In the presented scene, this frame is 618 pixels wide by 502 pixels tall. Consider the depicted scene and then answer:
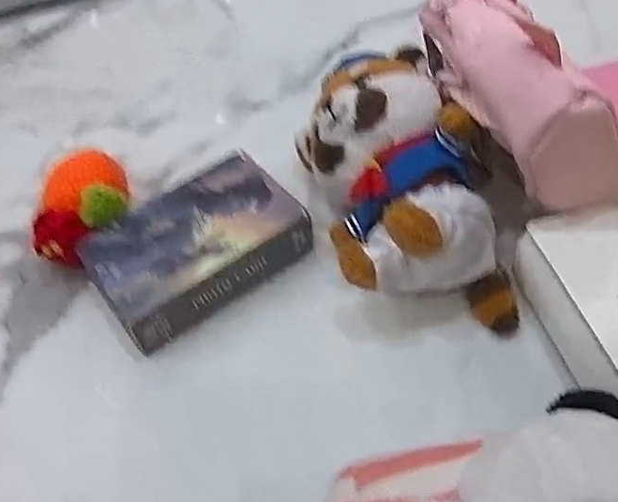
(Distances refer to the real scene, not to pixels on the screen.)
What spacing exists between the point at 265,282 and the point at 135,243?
5.9cm

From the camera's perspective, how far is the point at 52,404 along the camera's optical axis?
0.892 ft

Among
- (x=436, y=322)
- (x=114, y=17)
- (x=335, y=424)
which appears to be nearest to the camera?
(x=335, y=424)

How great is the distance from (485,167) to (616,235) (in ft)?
0.195

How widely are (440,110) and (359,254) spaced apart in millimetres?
72

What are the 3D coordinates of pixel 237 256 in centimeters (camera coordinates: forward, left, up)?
(28.2, 2.9, -0.2)

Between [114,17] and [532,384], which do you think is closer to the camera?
[532,384]

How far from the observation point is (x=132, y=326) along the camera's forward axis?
0.266 metres

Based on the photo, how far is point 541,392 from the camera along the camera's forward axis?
252mm

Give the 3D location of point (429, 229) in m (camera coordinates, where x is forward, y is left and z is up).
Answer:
(0.239, -0.041, 0.008)

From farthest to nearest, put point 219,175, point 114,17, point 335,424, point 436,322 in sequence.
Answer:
point 114,17 > point 219,175 > point 436,322 > point 335,424

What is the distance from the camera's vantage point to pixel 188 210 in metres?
0.301

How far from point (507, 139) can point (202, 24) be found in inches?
11.10

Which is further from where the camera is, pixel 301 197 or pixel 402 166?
pixel 301 197

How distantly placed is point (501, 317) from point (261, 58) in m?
0.234

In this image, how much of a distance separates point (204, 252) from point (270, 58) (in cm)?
18.0

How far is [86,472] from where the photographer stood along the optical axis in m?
0.249

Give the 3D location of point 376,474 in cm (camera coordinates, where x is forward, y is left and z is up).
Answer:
(17.7, -1.7, -5.8)

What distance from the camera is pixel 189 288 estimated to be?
27.5 centimetres

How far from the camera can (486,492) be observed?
0.519 ft

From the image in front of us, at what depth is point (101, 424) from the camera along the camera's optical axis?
0.263 metres

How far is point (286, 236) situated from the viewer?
0.956 feet
